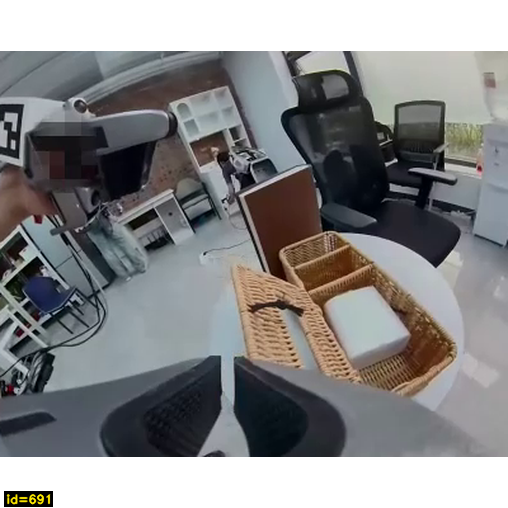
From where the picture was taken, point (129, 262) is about 2.30 m away.
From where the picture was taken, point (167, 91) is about 2.36 m away.
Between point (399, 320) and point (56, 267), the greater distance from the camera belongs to point (56, 267).
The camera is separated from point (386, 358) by 0.22 m.
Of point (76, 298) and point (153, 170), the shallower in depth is point (76, 298).
